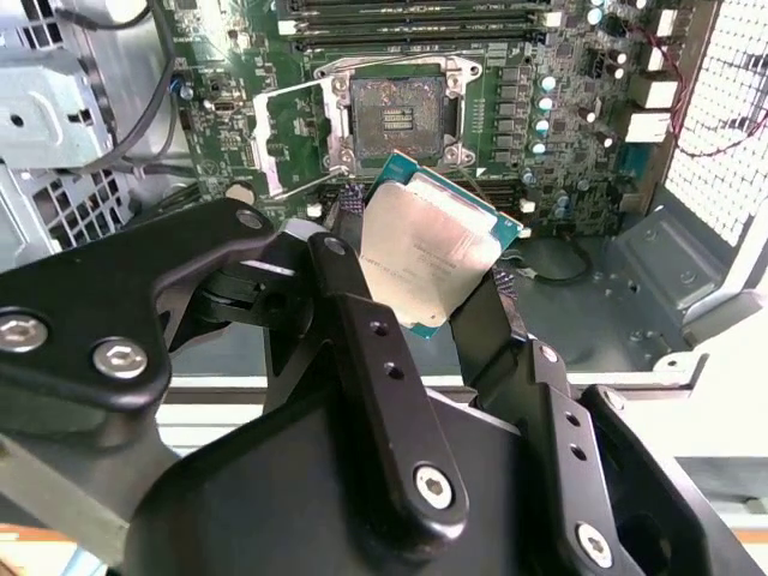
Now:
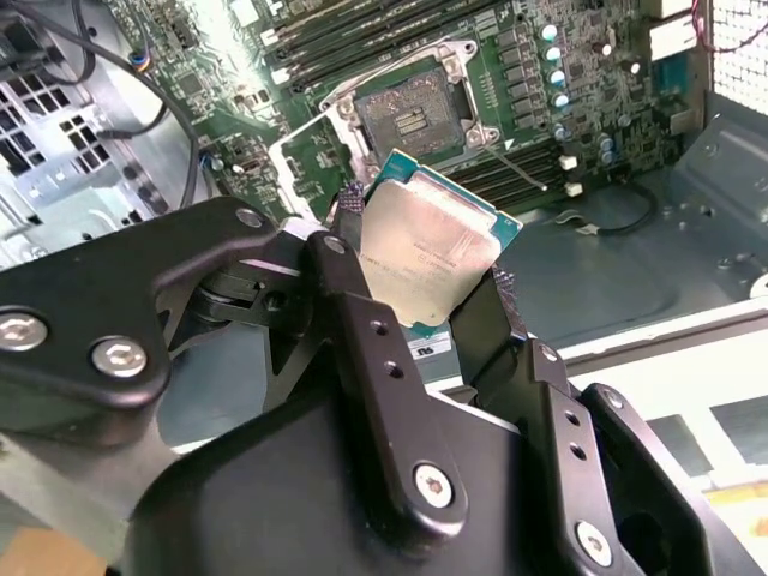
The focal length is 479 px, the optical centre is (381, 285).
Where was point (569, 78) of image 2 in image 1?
[551, 131]
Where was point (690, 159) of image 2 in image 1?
[631, 237]
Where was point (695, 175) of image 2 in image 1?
[631, 253]
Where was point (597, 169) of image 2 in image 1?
[546, 220]
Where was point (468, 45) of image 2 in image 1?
[474, 67]
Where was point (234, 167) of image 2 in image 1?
[205, 102]
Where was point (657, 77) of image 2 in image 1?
[621, 157]
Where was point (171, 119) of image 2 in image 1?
[149, 26]
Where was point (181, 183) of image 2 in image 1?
[138, 98]
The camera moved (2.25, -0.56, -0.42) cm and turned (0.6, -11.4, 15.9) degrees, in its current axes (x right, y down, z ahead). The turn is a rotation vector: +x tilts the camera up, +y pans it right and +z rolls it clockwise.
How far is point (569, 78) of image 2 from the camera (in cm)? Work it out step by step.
Same point in image 1: (551, 131)
Lens distortion: small
With the camera's turn undone = (551, 131) rotated by (-0.6, 11.4, -15.9) degrees = (611, 66)
Shift in x = 611 − 569 = 42 px
Pixels from centre = 611 − 381 = 230 px
Depth = (focal length × move right − pixels from centre × move ahead) / shift = (479 × 2.25 − 230 × (-0.42)) / 42 = (1077.75 − (-96.6)) / 42 = 1174.35 / 42 = 28.0 cm
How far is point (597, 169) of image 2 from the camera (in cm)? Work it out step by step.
Same point in image 1: (546, 220)
Lens distortion: small
With the camera's turn undone = (546, 220) rotated by (-0.6, 11.4, -15.9) degrees = (634, 159)
Shift in x = 634 − 597 = 37 px
Pixels from centre = 634 − 381 = 253 px
Depth = (focal length × move right − pixels from centre × move ahead) / shift = (479 × 2.25 − 253 × (-0.42)) / 37 = (1077.75 − (-106.26)) / 37 = 1184.01 / 37 = 32.0 cm
